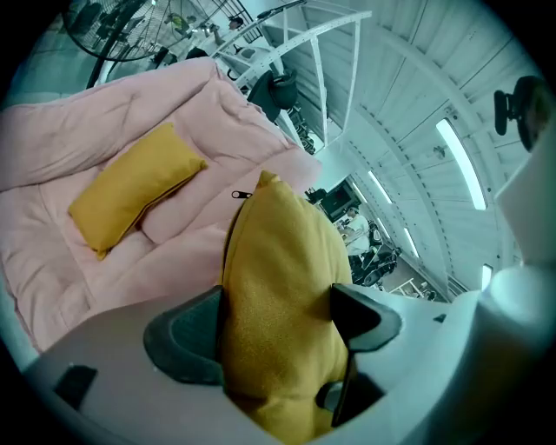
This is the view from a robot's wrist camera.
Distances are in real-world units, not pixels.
The spot at pixel (260, 120) from the spot at pixel (246, 281), distance? -> Estimated: 44 cm.
What's the camera depth reading for the spot at pixel (210, 269)? -> Around 19 cm.
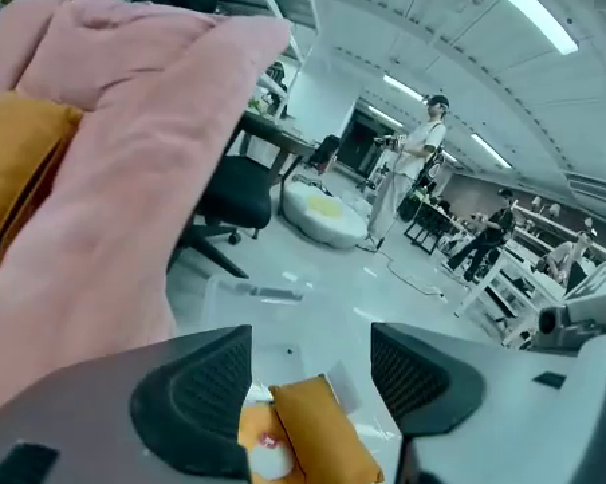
The spot at pixel (486, 339) from the spot at pixel (461, 95), distance? -> Estimated: 411 cm.
What's the camera depth reading for the spot at pixel (429, 266)? -> Around 272 cm.
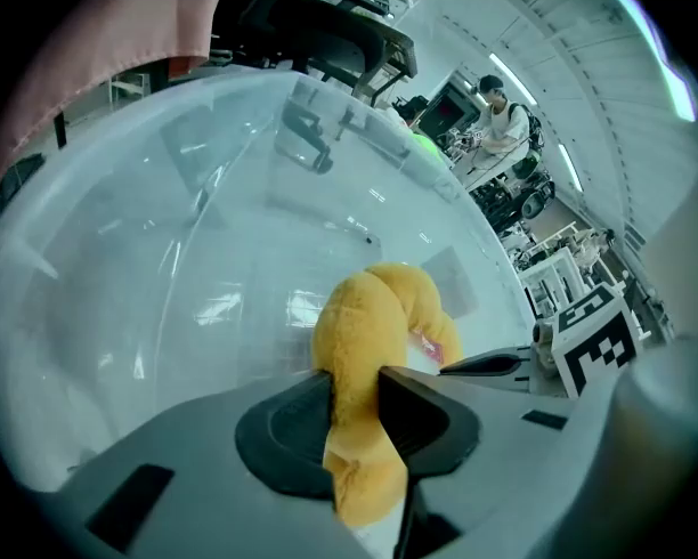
The spot at pixel (511, 232) from the spot at pixel (343, 338), distance? -> Estimated: 533 cm.
What's the camera depth reading for the spot at pixel (364, 422)? -> Around 9 cm.
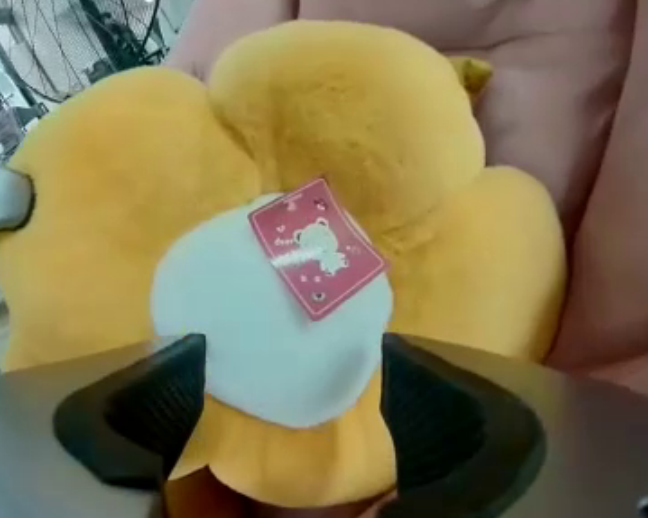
The spot at pixel (349, 38) from the spot at pixel (64, 120), distance? -> Estimated: 14 cm.
What's the camera depth reading for the spot at pixel (64, 120)? -> Around 8 cm.
